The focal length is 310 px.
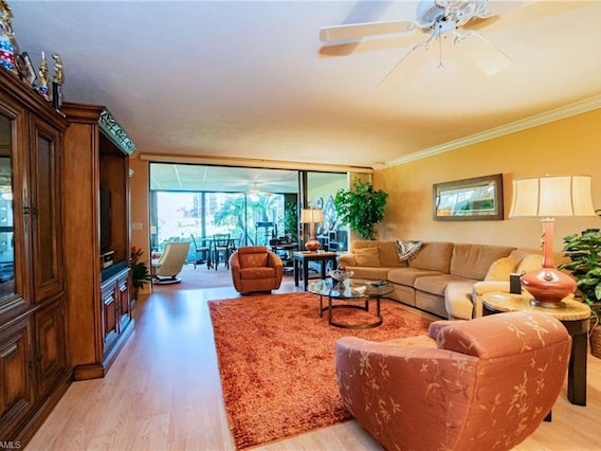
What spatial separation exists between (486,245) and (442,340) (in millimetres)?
3497

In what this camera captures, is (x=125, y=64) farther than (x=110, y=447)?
Yes

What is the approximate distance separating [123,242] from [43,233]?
1524mm

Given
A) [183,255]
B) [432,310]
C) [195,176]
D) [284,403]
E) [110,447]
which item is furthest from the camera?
[195,176]

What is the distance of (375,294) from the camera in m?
3.36

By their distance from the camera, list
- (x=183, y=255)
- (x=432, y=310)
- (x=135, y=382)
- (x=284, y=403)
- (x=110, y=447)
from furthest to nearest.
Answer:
(x=183, y=255) > (x=432, y=310) > (x=135, y=382) > (x=284, y=403) > (x=110, y=447)

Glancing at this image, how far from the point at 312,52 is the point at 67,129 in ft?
6.35

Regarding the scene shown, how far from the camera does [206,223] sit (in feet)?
31.8

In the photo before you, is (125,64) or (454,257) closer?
(125,64)

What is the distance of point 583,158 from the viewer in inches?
123

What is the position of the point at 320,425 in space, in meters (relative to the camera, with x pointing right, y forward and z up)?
(0.12, 1.84, -1.17)

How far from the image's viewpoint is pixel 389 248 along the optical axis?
208 inches

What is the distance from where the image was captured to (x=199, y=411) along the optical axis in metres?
2.03

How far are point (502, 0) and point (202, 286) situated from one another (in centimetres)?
584

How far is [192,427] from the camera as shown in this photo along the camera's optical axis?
1871mm

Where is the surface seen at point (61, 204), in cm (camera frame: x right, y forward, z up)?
(-178, 242, 15)

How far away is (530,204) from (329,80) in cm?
177

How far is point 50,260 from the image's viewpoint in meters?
2.26

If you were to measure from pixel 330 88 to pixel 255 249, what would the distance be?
3335mm

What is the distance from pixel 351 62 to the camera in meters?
2.33

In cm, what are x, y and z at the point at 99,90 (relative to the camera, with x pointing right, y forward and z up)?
(-177, 287, 120)

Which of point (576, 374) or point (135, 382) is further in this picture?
point (135, 382)

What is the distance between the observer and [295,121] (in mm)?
3691
